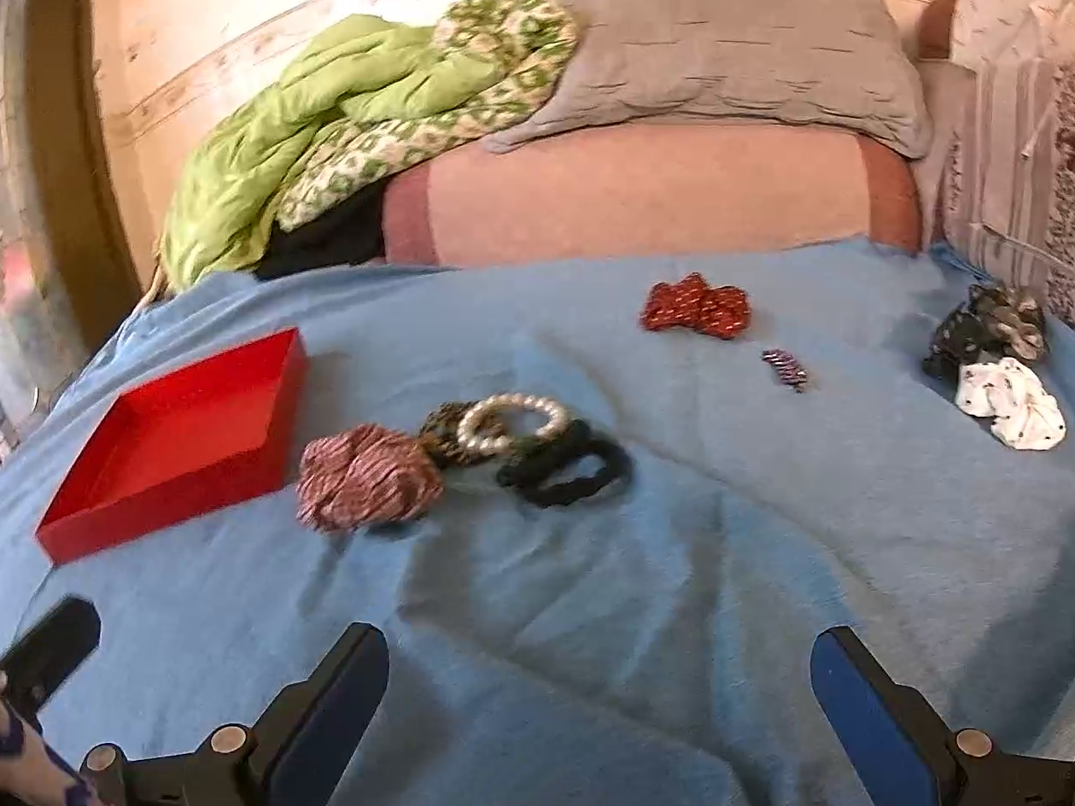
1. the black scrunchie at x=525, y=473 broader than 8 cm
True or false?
false
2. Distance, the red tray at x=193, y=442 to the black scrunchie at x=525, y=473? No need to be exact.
Taking depth into account, the red tray at x=193, y=442 and the black scrunchie at x=525, y=473 are 32 cm apart.
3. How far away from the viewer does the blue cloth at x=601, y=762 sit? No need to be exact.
In this image, the depth of the blue cloth at x=601, y=762 is roughly 16 cm.
